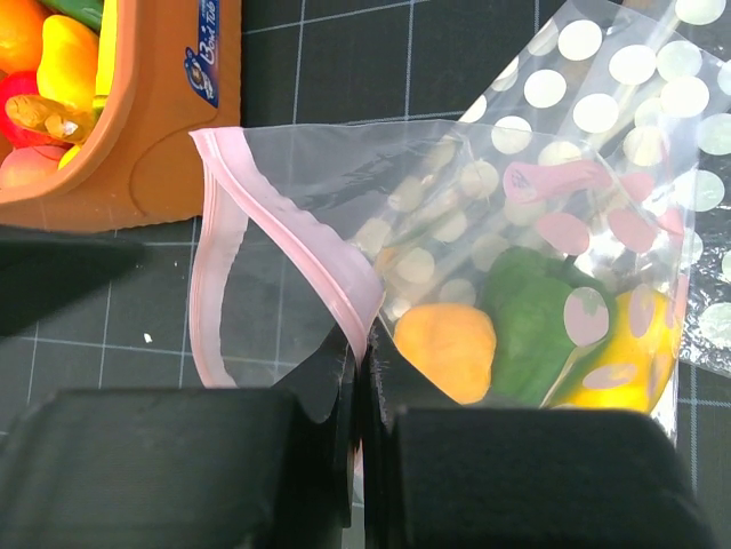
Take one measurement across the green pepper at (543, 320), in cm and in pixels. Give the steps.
Real size ≈ 9.9 cm
Endpoints: (516, 400), (564, 261)
Size in pixels = √((564 - 516)² + (400 - 261)²) = 147 px
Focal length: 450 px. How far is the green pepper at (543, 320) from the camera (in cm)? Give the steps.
Depth = focal length × real size / size in pixels = 450 × 9.9 / 147 = 30.3 cm
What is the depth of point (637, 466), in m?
0.031
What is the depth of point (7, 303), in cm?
17.0
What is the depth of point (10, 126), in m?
0.411
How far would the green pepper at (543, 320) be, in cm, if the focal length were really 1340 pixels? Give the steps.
Depth = focal length × real size / size in pixels = 1340 × 9.9 / 147 = 90.2 cm
